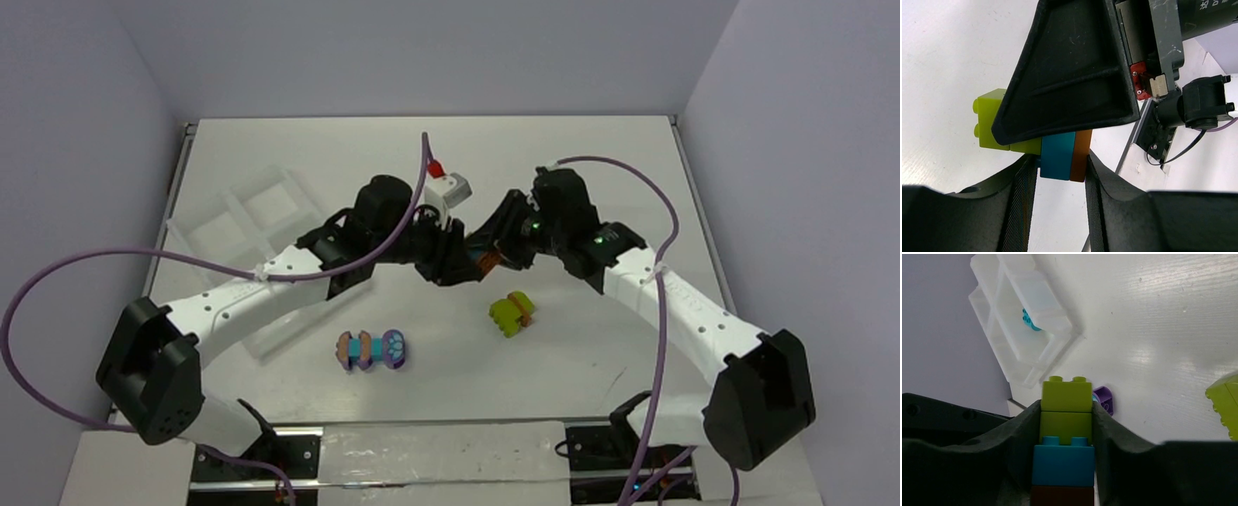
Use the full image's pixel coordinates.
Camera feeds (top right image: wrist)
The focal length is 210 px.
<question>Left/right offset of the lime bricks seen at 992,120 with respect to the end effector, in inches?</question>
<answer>Probably 1.5 in left.</answer>
